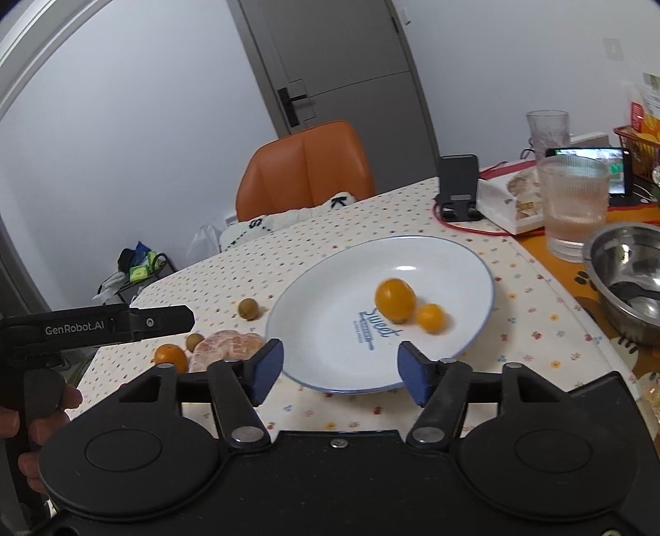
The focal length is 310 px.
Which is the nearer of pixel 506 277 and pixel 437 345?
pixel 437 345

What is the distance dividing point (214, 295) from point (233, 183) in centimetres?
145.3

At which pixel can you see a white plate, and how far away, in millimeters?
[453,255], 291 millimeters

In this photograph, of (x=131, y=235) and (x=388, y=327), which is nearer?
(x=388, y=327)

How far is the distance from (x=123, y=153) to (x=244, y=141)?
0.840 metres

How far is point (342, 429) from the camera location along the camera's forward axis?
209 millimetres

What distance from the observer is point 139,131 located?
1474 millimetres

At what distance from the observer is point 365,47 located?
1400mm

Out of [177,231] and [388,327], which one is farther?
[177,231]

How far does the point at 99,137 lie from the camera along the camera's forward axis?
1.423 meters

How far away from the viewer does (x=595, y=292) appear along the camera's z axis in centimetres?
22.2

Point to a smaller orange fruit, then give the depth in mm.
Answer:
(430,317), 246 mm

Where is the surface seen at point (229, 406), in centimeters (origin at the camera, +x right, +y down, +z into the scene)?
(-2.7, 3.3, 6.7)

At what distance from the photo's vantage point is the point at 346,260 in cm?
35.3

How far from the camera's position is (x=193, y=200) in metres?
1.741

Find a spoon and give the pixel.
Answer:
(627,291)

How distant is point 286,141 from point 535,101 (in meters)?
0.822

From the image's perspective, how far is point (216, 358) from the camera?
30.9cm

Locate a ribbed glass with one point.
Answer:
(573,206)

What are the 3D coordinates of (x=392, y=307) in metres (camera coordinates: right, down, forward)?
(0.047, 0.030, 0.269)

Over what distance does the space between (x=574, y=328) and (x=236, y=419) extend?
0.833 feet
